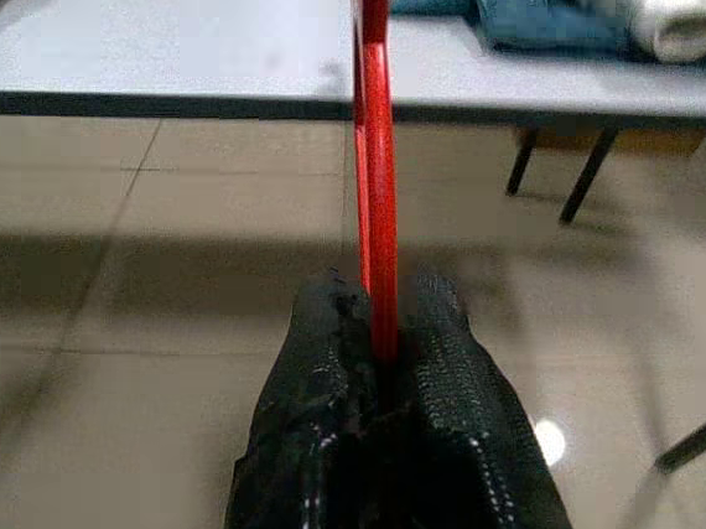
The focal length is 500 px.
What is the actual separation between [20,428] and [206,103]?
85.8 centimetres

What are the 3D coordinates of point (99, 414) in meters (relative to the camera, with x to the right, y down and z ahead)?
(-0.444, 0.262, 0.868)

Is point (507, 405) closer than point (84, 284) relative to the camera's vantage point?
Yes

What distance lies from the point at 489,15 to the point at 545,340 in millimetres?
799

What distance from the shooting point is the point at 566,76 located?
272mm

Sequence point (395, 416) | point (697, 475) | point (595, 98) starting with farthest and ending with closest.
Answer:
point (697, 475) → point (595, 98) → point (395, 416)

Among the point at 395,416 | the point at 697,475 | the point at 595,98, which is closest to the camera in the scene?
the point at 395,416

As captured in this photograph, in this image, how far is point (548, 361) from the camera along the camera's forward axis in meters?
0.947

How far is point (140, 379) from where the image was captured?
0.903 meters

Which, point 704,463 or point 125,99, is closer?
point 125,99

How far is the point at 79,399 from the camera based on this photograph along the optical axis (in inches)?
34.73

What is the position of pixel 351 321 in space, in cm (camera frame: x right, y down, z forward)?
(0.0, 0.8, 7.2)

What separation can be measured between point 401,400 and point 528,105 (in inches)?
9.11

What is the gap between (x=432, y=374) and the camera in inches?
2.47

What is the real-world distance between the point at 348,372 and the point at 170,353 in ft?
3.118

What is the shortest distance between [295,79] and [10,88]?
0.513ft

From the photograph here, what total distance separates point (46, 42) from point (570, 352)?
940mm

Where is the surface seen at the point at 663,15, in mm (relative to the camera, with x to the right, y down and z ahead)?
(168, -135, 271)

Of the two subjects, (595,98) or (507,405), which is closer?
(507,405)

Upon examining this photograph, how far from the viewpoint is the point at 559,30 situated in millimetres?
280

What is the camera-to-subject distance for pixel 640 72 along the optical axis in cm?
27.6

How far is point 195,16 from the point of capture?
1.061ft

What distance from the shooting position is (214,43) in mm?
298
